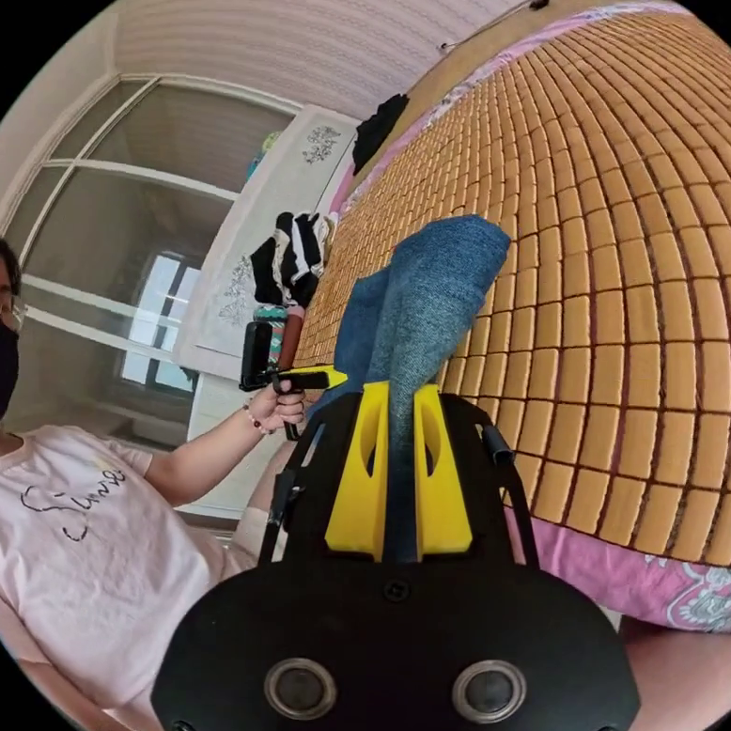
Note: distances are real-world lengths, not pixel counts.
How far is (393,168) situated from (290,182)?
35.51 inches

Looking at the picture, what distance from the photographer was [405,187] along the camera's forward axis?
0.53 metres

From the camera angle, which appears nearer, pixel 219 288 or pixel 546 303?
pixel 546 303

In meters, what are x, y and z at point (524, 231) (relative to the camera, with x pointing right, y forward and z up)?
(0.153, 0.212, 0.136)

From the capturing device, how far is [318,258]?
0.99m

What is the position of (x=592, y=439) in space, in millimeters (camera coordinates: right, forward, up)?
(139, 120, -44)

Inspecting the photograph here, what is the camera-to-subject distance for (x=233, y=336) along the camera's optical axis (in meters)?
1.17

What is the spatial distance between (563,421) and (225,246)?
1478 mm

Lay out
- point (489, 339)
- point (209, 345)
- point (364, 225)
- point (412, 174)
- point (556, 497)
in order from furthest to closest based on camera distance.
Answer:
point (209, 345)
point (364, 225)
point (412, 174)
point (489, 339)
point (556, 497)

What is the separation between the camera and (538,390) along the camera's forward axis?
0.17 metres

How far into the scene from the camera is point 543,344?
0.17 meters

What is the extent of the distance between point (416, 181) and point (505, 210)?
1.103 feet

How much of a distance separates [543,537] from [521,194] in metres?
0.33

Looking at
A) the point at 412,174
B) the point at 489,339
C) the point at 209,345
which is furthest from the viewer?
the point at 209,345

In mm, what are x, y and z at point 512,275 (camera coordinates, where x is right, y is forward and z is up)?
(136, 215, 87)

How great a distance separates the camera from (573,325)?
0.15 meters

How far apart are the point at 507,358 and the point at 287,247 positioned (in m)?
1.00

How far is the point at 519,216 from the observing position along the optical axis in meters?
0.22

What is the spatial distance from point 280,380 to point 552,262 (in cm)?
35.6

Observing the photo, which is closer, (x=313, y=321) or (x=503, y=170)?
(x=503, y=170)

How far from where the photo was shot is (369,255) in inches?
23.01

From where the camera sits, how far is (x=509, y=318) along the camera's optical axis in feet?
0.68
